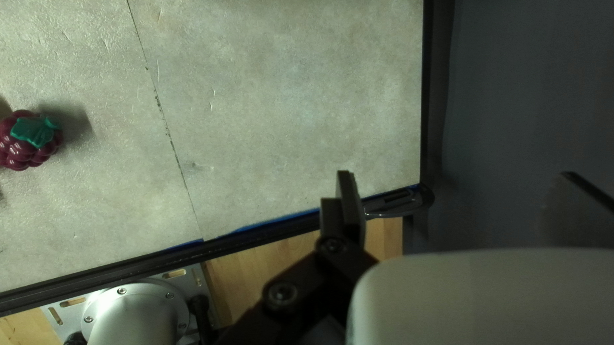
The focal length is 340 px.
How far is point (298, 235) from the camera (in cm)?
47.3
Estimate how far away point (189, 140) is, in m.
0.377
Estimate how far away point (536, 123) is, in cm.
36.5
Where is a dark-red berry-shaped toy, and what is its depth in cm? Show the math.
Pixel: (30, 131)
Endpoints: (31, 111), (31, 166)
Size in pixels = 166 - 111 = 55 px
Real size: about 5.0 cm
Distance = focal length * real size / size in pixels = 340 * 5.0 / 55 = 30.9 cm
